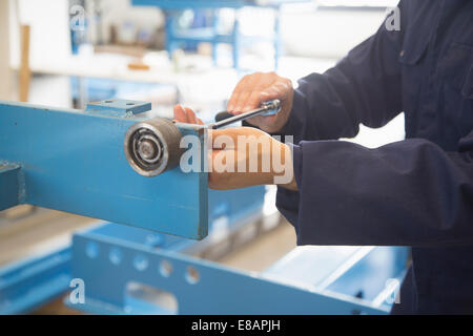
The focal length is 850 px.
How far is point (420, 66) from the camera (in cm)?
128.0
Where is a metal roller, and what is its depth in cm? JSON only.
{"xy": [152, 146], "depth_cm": 99.5}
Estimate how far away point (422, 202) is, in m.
1.021
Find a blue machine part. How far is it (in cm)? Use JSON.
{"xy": [218, 281], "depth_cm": 170.5}
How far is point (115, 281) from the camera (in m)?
1.887
